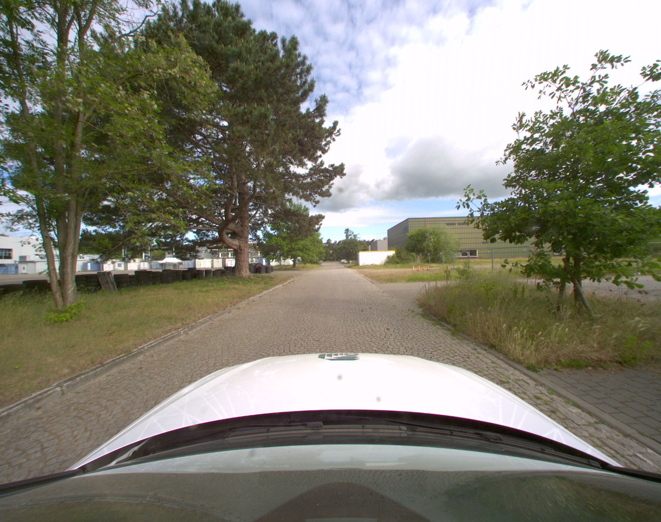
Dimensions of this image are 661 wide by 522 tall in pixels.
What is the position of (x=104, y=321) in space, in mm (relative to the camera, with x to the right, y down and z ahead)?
(-5155, 1370, 5522)

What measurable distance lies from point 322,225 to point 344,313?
15689mm

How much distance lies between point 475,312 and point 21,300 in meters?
12.4

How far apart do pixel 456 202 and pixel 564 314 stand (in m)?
3.03

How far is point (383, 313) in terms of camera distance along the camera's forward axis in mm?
6952

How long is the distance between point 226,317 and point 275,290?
6.02 metres

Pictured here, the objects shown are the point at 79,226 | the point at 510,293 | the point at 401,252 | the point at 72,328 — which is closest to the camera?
the point at 72,328

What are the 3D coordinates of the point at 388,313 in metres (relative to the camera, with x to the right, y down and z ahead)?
(1.48, 1.46, 6.82)

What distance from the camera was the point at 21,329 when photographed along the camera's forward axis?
5012mm

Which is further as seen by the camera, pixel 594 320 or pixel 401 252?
pixel 401 252

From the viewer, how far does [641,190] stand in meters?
5.23

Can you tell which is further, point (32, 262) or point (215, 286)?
point (32, 262)

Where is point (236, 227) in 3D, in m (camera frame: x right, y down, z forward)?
(-6.89, -2.21, 17.18)

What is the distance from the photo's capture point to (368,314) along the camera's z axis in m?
6.85

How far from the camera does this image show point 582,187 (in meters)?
5.38

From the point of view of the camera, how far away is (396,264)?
40113mm

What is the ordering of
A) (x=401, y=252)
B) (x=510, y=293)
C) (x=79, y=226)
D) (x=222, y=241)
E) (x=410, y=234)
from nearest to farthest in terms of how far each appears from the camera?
1. (x=79, y=226)
2. (x=510, y=293)
3. (x=222, y=241)
4. (x=401, y=252)
5. (x=410, y=234)

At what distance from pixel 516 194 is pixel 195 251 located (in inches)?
895

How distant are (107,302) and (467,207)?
10802 millimetres

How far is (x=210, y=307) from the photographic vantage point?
303 inches

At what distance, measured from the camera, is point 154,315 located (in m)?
5.93

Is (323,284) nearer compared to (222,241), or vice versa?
(323,284)

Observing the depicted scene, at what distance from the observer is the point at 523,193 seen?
214 inches
